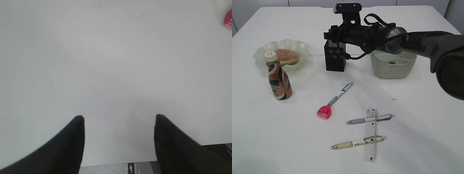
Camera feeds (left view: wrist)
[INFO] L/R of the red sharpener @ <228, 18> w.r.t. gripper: right
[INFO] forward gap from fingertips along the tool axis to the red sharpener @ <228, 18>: 0.239 m
